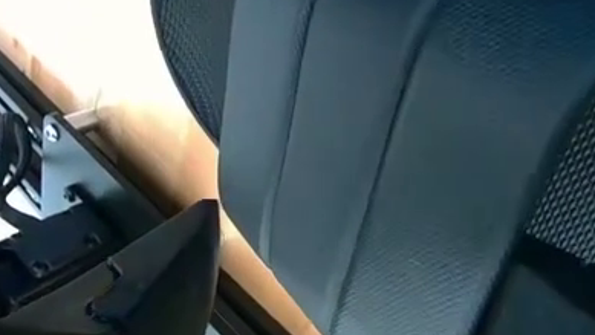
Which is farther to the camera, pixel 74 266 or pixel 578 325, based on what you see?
pixel 74 266

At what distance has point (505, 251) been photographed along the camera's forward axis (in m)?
0.08

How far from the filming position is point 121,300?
0.06 metres

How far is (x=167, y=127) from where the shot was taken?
0.808 ft

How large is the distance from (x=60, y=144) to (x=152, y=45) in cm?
8.8

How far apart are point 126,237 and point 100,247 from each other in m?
0.02

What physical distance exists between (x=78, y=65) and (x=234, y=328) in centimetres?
17.1

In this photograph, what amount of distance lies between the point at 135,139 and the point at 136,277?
0.21 m

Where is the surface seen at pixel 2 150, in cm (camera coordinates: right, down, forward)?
(-16.7, -0.9, 26.9)

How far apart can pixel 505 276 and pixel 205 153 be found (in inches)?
6.93

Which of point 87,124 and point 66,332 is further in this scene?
point 87,124

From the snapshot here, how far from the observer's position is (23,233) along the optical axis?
0.23 metres

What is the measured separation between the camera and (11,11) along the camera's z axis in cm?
30.6

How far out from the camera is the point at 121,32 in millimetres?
243

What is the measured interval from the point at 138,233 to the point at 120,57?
3.63 inches

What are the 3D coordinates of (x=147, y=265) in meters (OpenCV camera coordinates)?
(-0.022, 0.014, 0.073)

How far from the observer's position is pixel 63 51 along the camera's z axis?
28.3cm

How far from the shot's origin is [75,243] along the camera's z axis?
0.23 m

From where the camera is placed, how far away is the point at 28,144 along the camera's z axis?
29.2cm

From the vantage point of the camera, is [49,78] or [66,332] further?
[49,78]

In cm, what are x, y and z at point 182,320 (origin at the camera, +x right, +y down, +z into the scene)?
(-2.1, 2.7, 8.9)
